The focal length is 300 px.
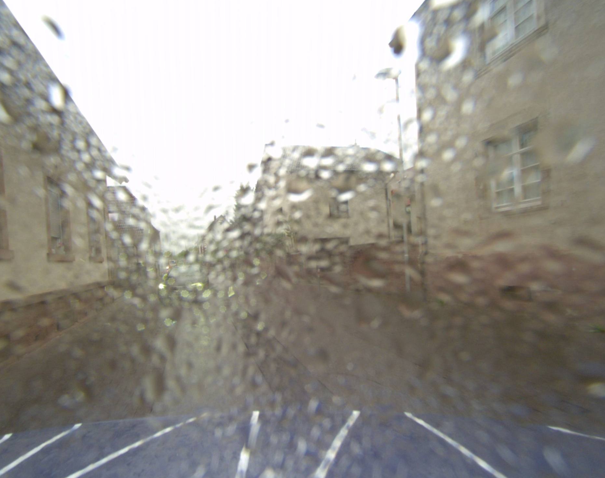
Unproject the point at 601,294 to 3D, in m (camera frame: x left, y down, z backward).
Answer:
(-4.22, 0.84, -4.98)

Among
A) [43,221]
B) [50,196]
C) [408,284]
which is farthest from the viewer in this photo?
[408,284]

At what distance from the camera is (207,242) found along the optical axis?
64391 millimetres

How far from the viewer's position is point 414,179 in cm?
865

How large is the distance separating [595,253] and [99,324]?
10.6 m

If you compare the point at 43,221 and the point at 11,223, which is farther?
the point at 43,221

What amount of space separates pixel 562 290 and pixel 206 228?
6735cm

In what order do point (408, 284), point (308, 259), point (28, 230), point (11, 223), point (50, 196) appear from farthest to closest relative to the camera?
point (308, 259) > point (408, 284) > point (50, 196) > point (28, 230) > point (11, 223)

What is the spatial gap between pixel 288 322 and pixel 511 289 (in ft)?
14.8

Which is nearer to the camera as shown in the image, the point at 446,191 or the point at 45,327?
the point at 45,327

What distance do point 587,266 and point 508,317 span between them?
1.56m

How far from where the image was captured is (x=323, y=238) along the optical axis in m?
18.9

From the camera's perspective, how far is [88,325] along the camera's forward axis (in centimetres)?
734

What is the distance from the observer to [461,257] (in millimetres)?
7372

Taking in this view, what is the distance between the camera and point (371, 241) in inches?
797

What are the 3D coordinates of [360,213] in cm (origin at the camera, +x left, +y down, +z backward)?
(-347, -155, -2010)

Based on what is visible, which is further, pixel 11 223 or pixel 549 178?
pixel 549 178

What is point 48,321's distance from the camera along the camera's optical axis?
5.41 metres

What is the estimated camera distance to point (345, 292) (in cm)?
1179

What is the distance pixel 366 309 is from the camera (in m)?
8.29

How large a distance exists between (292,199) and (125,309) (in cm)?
1218

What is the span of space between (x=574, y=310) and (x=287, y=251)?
16.2 metres

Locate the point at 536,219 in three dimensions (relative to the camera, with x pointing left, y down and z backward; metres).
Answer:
(-3.94, -0.29, -5.89)
